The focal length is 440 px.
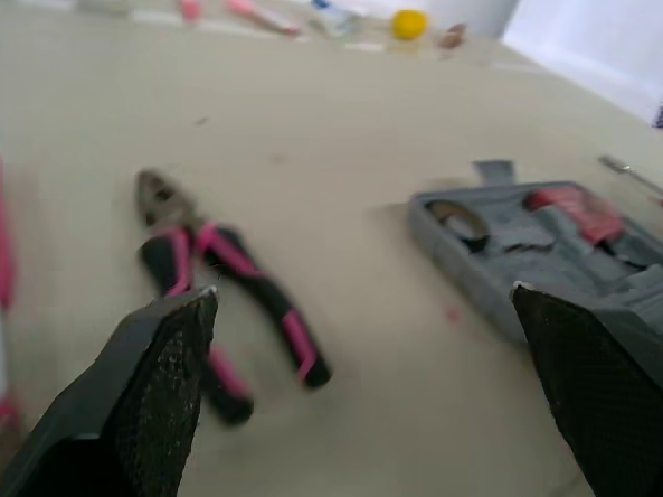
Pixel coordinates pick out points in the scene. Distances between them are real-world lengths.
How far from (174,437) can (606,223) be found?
346 mm

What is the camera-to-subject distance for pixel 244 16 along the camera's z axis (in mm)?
569

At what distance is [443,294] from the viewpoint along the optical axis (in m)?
0.233

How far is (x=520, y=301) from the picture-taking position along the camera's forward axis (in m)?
0.101

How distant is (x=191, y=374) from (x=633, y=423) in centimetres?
7.4

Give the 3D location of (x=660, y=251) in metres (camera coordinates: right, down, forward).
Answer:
(0.235, 0.002, 0.313)

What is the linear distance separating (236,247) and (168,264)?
1.23 inches

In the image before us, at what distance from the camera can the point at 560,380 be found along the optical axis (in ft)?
0.272

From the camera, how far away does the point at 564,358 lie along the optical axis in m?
0.082

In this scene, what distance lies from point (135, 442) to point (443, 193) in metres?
0.258

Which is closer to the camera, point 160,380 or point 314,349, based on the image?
point 160,380

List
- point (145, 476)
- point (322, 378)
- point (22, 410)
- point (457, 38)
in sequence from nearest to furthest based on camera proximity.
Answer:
point (145, 476) < point (22, 410) < point (322, 378) < point (457, 38)

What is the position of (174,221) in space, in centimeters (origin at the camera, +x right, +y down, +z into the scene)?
(-7.3, -1.3, 20.5)

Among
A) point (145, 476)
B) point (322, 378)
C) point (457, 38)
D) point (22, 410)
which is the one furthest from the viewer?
point (457, 38)

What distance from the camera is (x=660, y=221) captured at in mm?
396

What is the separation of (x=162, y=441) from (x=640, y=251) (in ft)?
1.174

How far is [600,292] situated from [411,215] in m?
0.122

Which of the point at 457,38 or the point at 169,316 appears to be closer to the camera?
the point at 169,316

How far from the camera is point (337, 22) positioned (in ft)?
2.077

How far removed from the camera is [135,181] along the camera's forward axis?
232 millimetres

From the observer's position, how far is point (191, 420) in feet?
0.274

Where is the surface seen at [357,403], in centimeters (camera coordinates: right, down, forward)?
(1.0, 5.8, 16.5)
